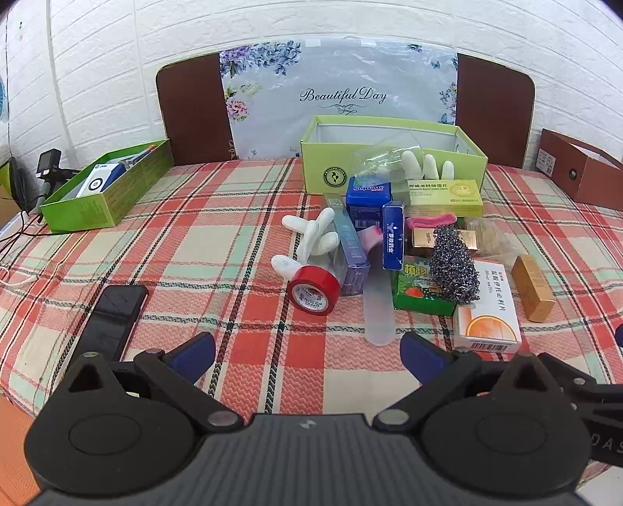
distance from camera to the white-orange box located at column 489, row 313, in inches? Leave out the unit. 8.9
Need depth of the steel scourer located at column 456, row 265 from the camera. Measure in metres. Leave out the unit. 0.234
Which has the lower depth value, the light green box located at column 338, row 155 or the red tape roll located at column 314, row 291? red tape roll
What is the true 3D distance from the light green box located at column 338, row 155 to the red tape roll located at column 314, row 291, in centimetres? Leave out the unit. 22.0
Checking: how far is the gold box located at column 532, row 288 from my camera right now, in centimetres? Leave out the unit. 23.4
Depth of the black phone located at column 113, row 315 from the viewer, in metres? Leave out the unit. 0.268
